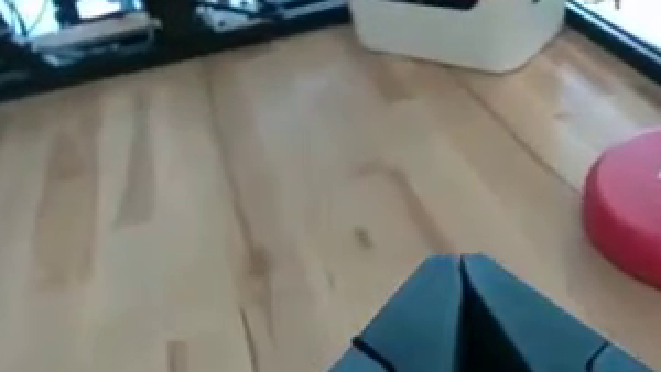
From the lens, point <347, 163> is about 541 mm away.
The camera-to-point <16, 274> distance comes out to 496 mm.
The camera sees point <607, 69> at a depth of 596 mm.
